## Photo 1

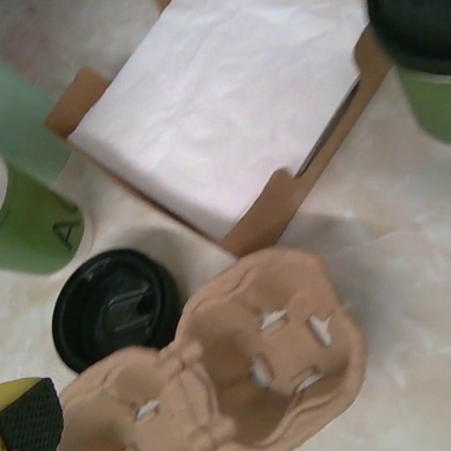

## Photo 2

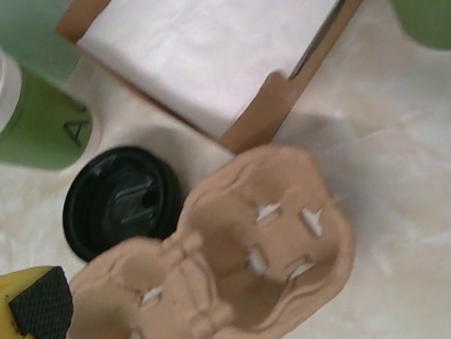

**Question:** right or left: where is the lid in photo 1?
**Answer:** left

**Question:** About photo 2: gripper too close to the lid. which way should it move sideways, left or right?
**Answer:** right

